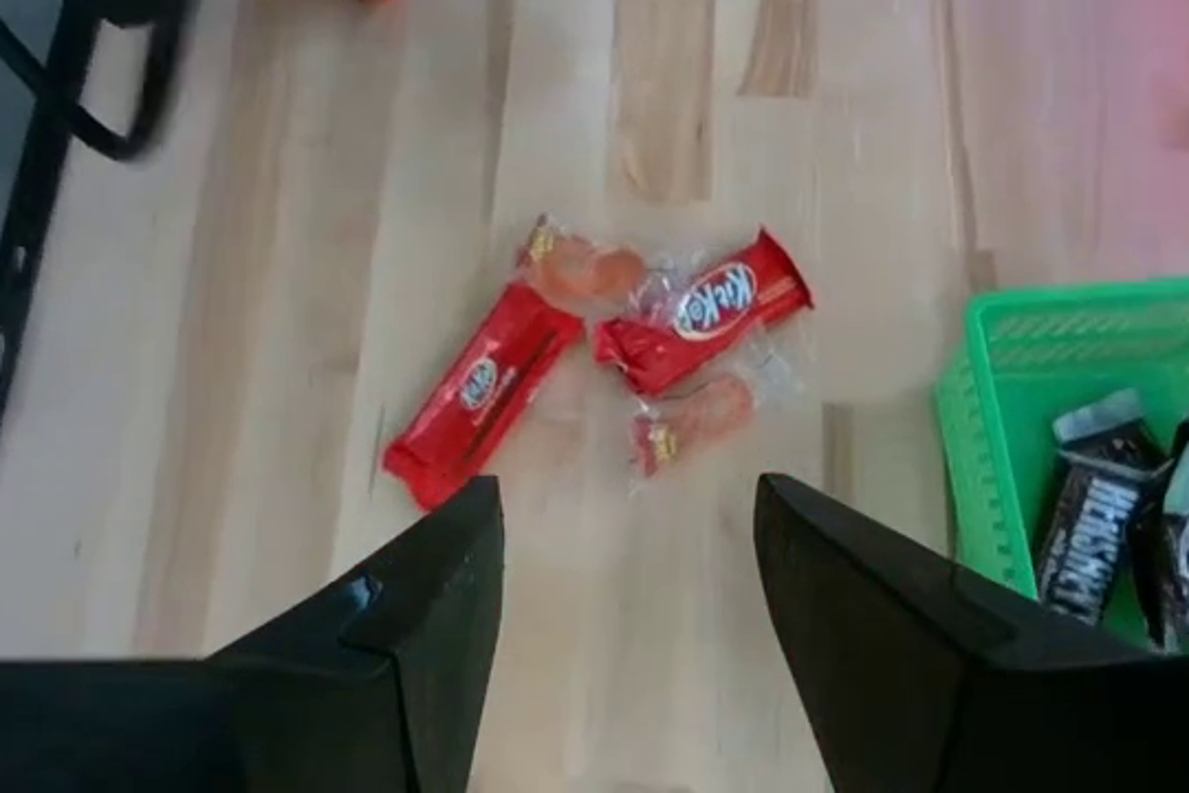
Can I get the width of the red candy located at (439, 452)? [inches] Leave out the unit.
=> 1.2
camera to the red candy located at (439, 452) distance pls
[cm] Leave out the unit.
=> 26.0
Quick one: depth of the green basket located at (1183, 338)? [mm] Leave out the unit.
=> 244
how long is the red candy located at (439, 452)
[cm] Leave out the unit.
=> 8.6
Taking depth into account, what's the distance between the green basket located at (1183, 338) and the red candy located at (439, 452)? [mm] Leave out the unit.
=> 262
